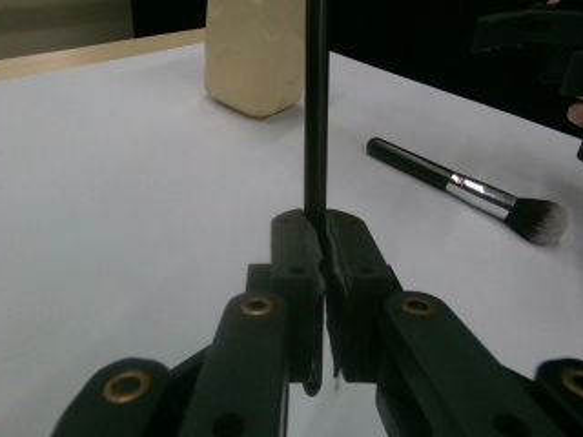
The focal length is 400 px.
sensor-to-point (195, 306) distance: 19.7 cm
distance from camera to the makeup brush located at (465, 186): 32.3 cm
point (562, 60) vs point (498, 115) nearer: point (562, 60)
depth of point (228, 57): 34.6 cm
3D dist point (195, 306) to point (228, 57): 23.9 cm
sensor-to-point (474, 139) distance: 43.3 cm
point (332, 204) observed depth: 29.0 cm
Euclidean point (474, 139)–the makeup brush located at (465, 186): 13.8 cm
